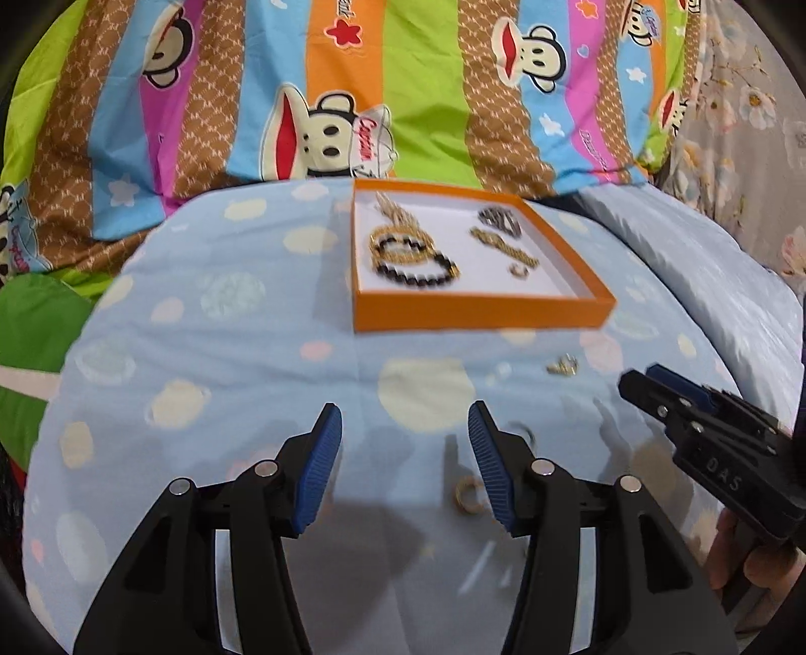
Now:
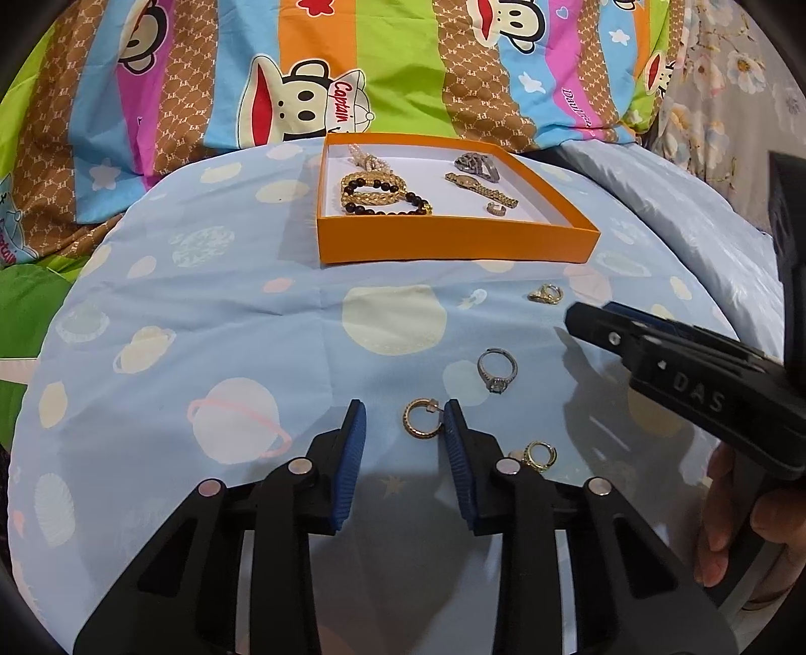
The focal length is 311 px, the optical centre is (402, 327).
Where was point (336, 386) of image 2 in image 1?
[377, 461]
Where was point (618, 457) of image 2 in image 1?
hidden
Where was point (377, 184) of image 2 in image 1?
[406, 242]
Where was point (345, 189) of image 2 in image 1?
[376, 247]
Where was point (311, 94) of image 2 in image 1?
[336, 130]
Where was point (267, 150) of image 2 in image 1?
[293, 188]
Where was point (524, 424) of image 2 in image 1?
hidden
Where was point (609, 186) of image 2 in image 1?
[623, 236]
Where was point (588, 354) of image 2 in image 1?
[595, 426]
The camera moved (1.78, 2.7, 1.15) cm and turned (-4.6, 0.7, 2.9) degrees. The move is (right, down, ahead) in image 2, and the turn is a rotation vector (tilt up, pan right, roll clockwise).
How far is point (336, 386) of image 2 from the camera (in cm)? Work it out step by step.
In image 1: (377, 461)
Lens distortion: too large to triangulate
Depth ~ 13.3 cm
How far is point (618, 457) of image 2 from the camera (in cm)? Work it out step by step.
In image 1: hidden, so can't triangulate
Depth ~ 11.7 cm
